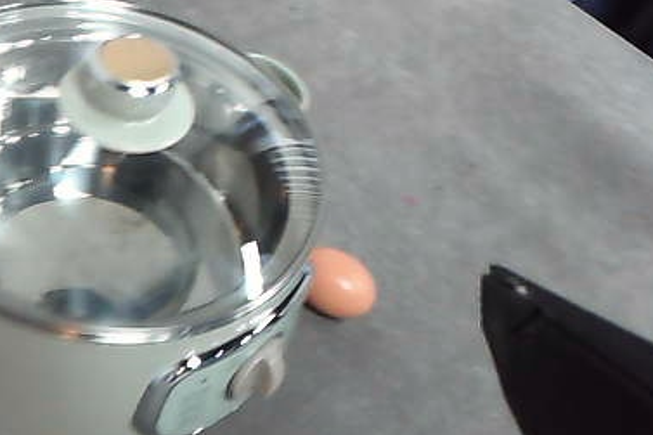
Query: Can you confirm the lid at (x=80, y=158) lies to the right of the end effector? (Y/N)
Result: N
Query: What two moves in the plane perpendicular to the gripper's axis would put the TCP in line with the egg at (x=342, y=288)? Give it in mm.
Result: The gripper should go 82 mm right and 205 mm down.
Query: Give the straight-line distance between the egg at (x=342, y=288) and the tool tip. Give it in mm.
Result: My estimate: 404 mm.
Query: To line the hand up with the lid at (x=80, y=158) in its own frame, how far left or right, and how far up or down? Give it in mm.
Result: You'd move 92 mm left and 124 mm down.
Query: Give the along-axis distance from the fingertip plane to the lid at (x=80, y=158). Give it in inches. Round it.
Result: Roughly 15 in.
